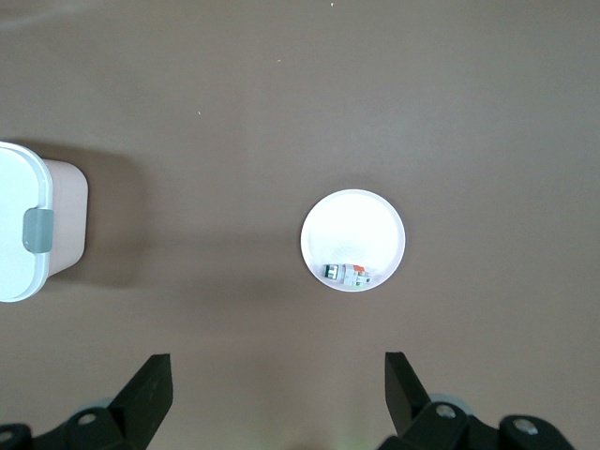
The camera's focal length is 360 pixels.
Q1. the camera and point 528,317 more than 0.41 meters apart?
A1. yep

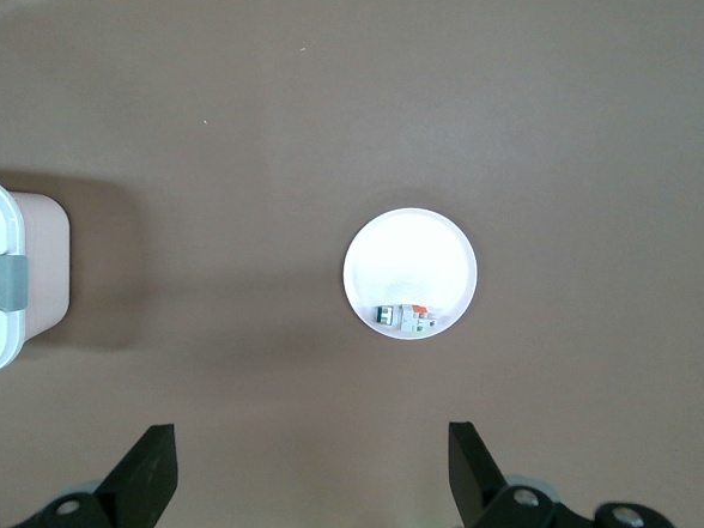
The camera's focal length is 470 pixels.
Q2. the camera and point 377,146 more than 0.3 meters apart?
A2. yep

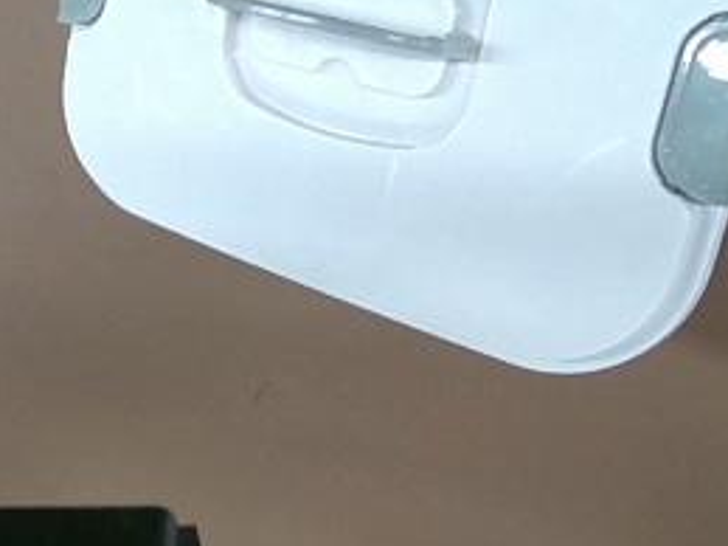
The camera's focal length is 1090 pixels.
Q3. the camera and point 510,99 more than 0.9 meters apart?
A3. nope

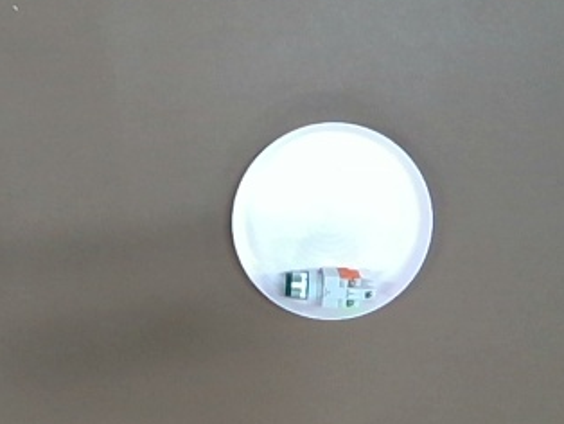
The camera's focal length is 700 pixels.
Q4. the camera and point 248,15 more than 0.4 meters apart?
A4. yep

